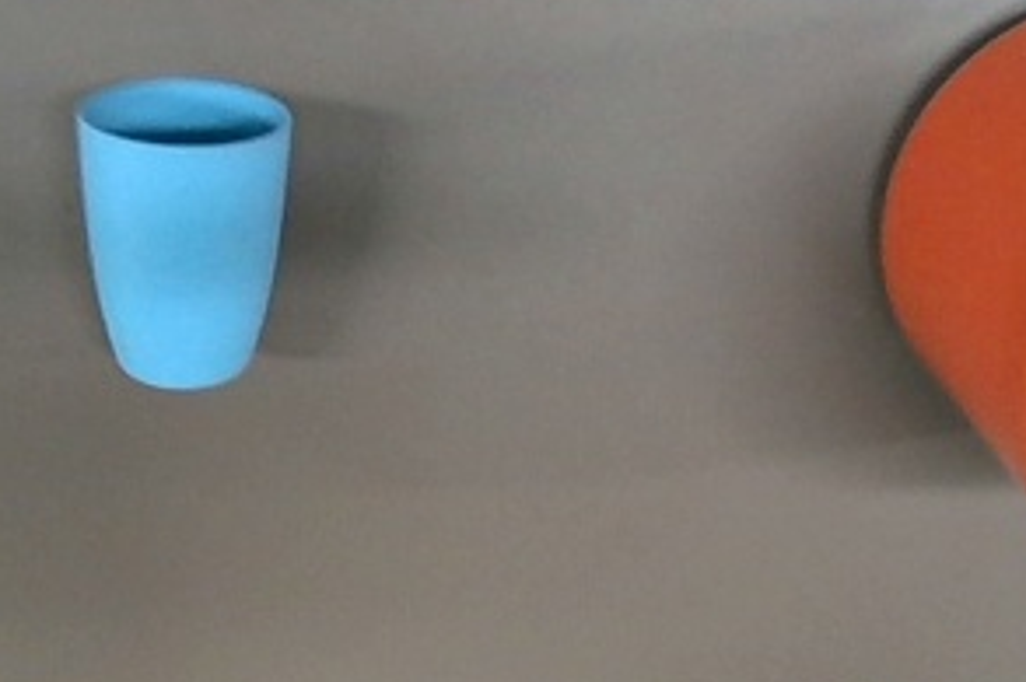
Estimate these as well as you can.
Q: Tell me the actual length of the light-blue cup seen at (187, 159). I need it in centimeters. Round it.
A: That's around 12 cm.
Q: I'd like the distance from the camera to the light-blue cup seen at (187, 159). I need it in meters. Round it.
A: 0.49 m from the camera.
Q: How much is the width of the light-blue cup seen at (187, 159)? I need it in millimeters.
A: The light-blue cup seen at (187, 159): about 73 mm.
